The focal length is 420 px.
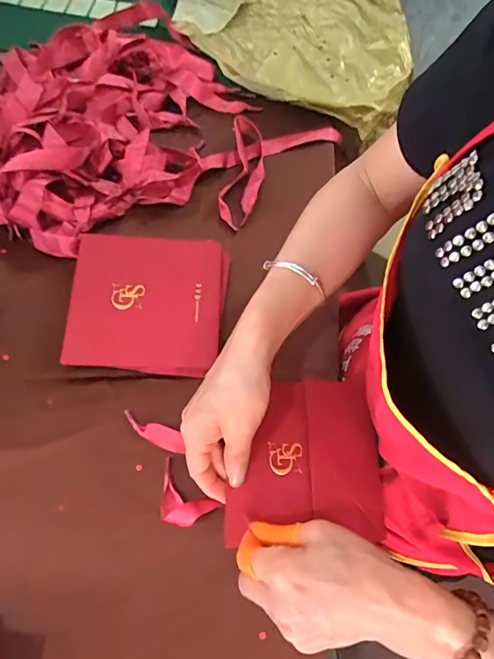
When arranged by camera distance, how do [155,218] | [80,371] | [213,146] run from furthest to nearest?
1. [213,146]
2. [155,218]
3. [80,371]

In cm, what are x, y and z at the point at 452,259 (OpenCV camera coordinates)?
(10.3, -3.3, 20.8)

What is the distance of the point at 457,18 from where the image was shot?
1.551 m

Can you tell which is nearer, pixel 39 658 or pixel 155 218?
pixel 39 658

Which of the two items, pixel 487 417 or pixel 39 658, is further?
pixel 39 658

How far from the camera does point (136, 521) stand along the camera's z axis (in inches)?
14.51

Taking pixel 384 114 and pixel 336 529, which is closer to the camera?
pixel 336 529

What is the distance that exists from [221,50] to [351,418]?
49.7cm

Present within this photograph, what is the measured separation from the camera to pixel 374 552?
24.9 cm

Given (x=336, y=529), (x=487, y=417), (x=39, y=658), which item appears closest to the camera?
(x=487, y=417)

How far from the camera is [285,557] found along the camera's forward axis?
0.248 m

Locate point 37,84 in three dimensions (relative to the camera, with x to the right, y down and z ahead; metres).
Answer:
(-0.233, -0.268, 0.511)

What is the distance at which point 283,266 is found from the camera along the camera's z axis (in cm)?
34.6

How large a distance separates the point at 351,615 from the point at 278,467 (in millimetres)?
126

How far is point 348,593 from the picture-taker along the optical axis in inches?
9.12

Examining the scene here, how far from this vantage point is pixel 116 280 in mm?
418

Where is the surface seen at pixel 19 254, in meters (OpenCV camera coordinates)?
(-0.237, -0.074, 0.460)

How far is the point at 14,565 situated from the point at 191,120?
51.0 cm

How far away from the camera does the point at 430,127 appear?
10.54 inches

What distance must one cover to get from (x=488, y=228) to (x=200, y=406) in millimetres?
211

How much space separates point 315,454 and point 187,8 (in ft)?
1.965

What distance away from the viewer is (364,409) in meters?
0.376

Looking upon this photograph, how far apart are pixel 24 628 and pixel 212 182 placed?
46.6 centimetres
